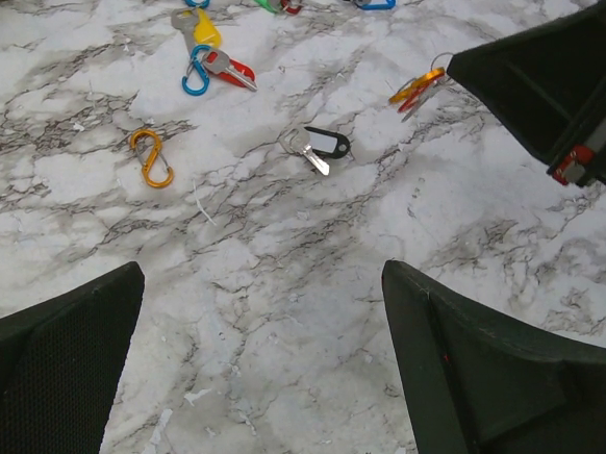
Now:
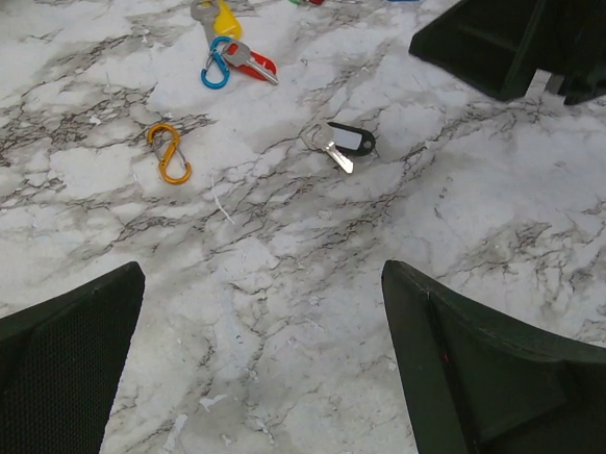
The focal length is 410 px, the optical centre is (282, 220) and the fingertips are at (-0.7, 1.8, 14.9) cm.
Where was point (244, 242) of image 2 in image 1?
[225, 242]
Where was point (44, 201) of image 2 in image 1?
[29, 206]
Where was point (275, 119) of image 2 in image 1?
[254, 124]
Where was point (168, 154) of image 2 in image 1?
[150, 159]
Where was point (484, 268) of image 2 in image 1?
[455, 263]
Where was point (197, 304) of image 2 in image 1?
[180, 303]
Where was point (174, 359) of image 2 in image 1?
[159, 356]
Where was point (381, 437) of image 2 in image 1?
[359, 426]
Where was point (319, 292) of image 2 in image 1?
[298, 289]
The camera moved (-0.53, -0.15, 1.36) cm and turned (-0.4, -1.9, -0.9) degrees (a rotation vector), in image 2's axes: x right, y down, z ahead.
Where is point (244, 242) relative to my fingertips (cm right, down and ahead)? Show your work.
In image 1: (225, 242)
Lens distortion: small
With the camera's turn undone = (225, 242) rotated by (0.4, 1.9, 0.9) degrees = (239, 238)
Parallax in x = 239 − 244 = -5 px, too small to triangulate
Estimated depth ≈ 30.5 cm
Right of the camera = (x − centre x) × depth ÷ focal length = (244 − 282) × 30.5 ÷ 410 = -2.8 cm
Down from the camera = (y − centre y) × depth ÷ focal length = (242 − 220) × 30.5 ÷ 410 = 1.6 cm
Offset = (right, down, depth) − fingertips = (-2.8, 1.6, 30.5) − (-0.7, 1.8, 14.9) = (-2.1, -0.2, 15.6) cm
Between the fingers? no
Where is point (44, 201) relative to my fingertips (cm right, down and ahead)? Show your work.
In image 1: (29, 206)
Lens distortion: small
With the camera's turn undone = (29, 206) rotated by (0.4, 1.9, 0.9) degrees = (48, 200)
Parallax in x = 48 − 44 = 4 px, too small to triangulate
Estimated depth ≈ 28.7 cm
Right of the camera ≈ -16.9 cm
Down from the camera ≈ -1.3 cm
Offset = (right, down, depth) − fingertips = (-16.9, -1.3, 28.7) − (-0.7, 1.8, 14.9) = (-16.2, -3.1, 13.8) cm
Between the fingers? no
